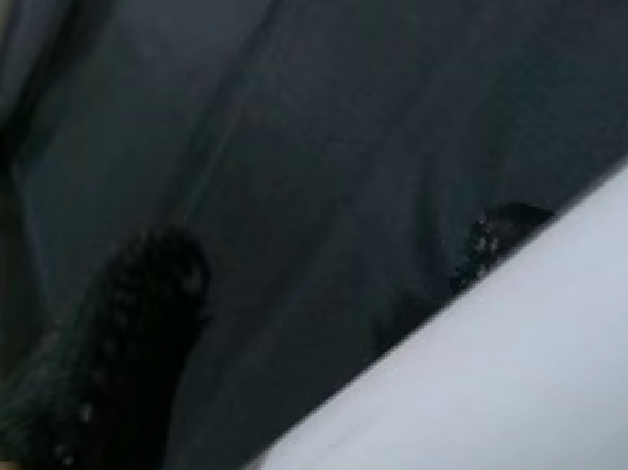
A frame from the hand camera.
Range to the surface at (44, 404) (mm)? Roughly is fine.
61
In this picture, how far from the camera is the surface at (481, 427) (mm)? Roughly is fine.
46
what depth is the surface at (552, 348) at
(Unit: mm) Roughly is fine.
44
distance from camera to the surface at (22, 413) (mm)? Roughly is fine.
59
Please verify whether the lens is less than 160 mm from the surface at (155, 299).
yes
